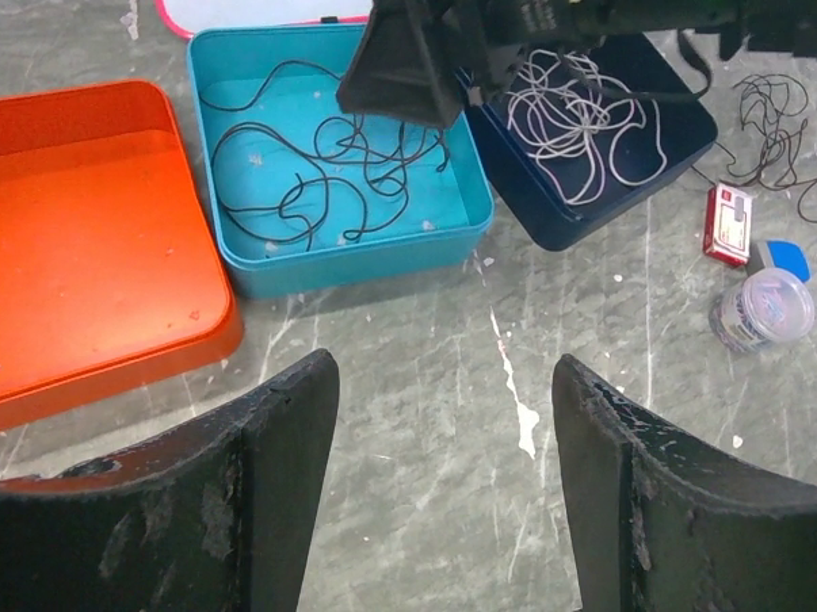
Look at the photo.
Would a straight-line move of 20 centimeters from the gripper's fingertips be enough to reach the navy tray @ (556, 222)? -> No.
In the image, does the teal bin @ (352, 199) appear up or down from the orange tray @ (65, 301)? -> up
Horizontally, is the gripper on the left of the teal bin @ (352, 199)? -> No.
